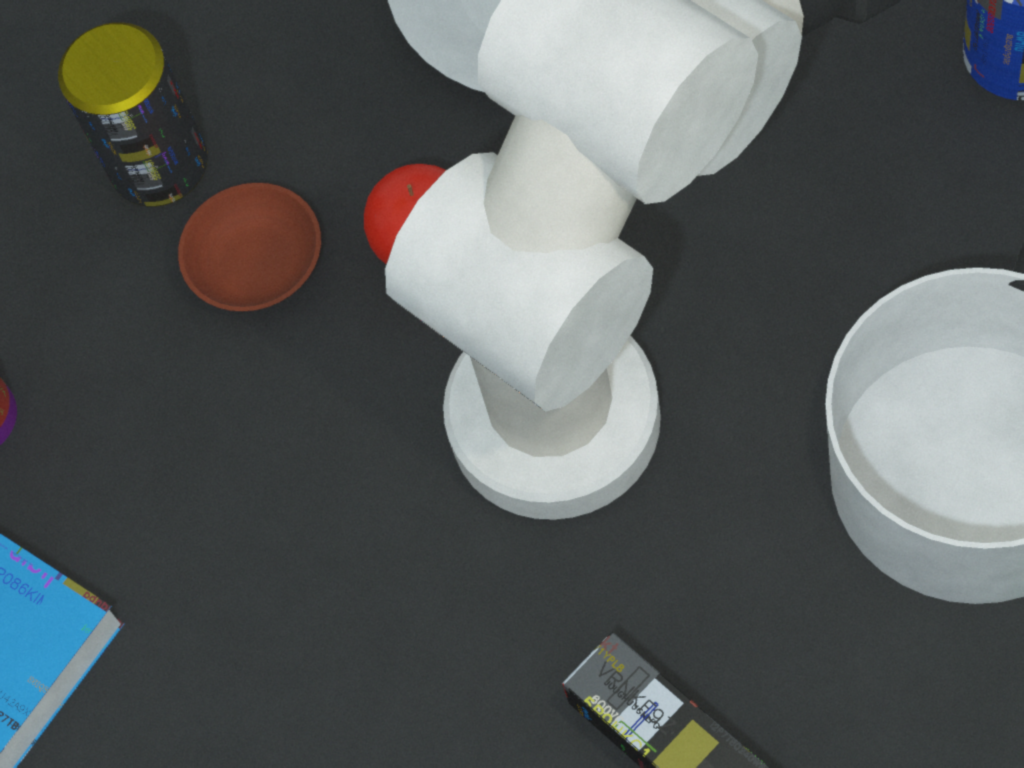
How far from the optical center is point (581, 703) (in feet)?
4.380

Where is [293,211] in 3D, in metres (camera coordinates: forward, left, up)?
(1.513, 0.139, 0.110)

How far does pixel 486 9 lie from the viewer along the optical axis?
1572 millimetres

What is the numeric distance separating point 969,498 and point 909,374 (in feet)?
0.284

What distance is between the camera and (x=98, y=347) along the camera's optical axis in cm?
150.4

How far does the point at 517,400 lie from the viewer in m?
1.326

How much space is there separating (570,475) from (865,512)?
17.8 centimetres

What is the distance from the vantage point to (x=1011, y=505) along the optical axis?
1382mm

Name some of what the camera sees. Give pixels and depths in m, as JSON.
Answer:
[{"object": "bowl", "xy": [249, 247], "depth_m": 1.517}]

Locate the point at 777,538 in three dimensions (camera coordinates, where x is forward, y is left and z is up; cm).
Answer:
(139.5, -15.6, -9.1)

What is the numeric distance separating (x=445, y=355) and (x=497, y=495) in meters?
0.114

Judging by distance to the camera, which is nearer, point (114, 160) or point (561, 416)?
point (561, 416)

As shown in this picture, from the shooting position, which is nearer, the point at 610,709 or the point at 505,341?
the point at 505,341

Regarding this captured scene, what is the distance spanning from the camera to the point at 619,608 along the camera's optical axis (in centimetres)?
138.9

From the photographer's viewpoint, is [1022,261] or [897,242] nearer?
[1022,261]

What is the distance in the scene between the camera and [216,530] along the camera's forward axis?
144.1cm

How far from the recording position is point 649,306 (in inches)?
57.86

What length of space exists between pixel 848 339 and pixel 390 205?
298 mm
